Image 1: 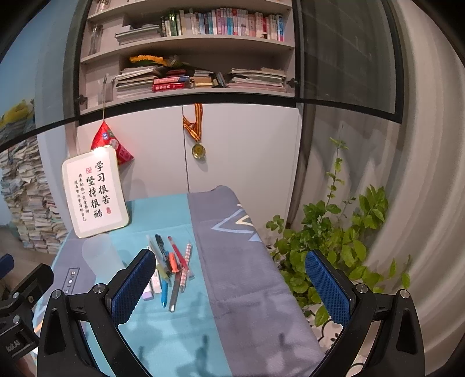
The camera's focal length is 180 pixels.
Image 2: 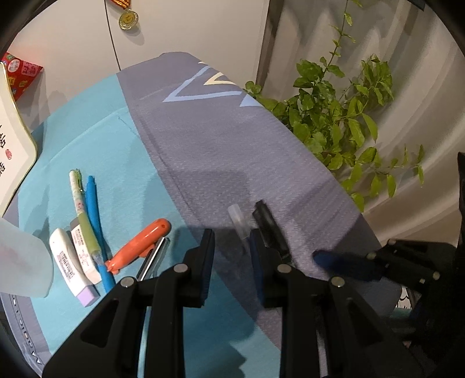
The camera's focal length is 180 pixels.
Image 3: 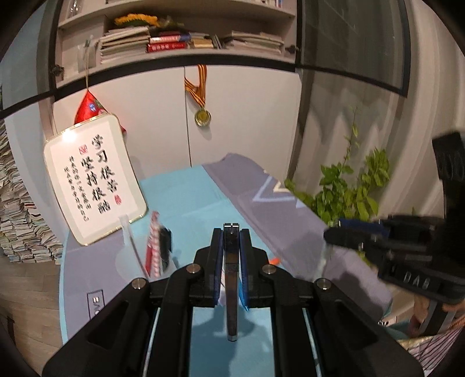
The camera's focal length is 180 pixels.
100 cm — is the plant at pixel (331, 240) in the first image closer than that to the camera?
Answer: yes
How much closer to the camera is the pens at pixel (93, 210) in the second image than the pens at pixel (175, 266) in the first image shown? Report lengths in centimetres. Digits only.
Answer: 19.9
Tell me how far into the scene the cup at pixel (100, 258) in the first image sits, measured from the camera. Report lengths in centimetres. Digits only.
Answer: 24.0
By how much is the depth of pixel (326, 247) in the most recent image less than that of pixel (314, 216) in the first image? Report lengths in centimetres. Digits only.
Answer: 37.4
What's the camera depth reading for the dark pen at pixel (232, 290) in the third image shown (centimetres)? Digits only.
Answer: 12.5
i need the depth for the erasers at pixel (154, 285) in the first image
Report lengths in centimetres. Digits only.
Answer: 29.3
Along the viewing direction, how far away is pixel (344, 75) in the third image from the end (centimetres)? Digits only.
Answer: 46.2
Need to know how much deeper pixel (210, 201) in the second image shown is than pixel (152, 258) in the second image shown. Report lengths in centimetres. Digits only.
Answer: 3.3
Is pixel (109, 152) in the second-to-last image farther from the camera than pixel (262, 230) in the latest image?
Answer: no
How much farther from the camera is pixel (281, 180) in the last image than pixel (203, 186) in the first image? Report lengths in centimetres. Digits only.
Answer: 19.9
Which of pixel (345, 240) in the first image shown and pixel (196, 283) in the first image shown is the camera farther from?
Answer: pixel (345, 240) in the first image shown
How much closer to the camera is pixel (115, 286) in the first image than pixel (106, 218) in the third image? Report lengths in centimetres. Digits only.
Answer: 24.0
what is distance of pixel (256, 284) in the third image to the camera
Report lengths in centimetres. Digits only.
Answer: 7.3
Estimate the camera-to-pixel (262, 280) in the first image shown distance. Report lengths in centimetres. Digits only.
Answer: 32.6
